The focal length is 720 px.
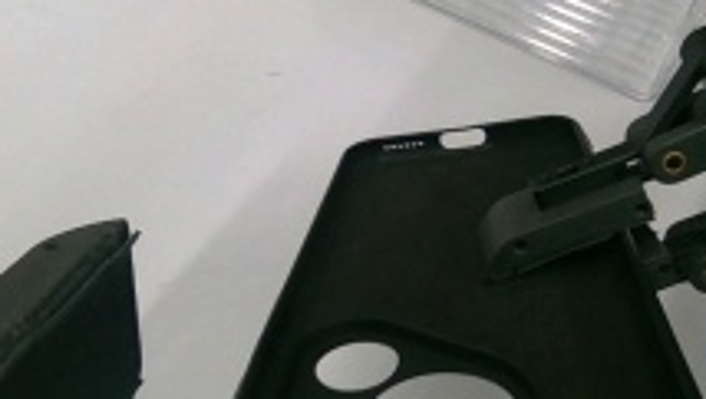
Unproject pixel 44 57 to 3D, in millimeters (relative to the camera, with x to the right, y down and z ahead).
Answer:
(-165, -76, 380)

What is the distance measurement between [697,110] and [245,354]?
0.194 metres

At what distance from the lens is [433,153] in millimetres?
222

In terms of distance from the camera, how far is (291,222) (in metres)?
0.322

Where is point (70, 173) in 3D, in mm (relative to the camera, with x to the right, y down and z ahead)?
(-134, -13, 338)

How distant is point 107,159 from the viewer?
0.342 metres

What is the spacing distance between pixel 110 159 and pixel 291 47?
0.368ft

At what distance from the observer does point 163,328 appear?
0.962 feet

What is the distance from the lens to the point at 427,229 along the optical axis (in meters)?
0.190

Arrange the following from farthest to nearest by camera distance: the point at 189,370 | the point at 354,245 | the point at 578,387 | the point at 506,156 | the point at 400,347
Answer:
the point at 189,370 → the point at 506,156 → the point at 354,245 → the point at 400,347 → the point at 578,387

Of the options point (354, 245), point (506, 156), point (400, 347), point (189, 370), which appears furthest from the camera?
point (189, 370)

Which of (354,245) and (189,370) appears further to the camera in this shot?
(189,370)

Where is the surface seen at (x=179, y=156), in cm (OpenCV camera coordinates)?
(-8.3, -2.1, 34.3)

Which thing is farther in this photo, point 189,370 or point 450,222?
point 189,370

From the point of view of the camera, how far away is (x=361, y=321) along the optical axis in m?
0.163

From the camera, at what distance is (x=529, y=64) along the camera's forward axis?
377 millimetres

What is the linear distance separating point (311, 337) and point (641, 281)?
72 mm

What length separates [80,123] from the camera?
354mm

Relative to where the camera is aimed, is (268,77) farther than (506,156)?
Yes

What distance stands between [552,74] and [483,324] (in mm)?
249

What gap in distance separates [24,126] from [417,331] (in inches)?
10.75

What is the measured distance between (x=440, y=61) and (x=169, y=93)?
14.1 cm

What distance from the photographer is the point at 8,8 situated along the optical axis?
401 millimetres
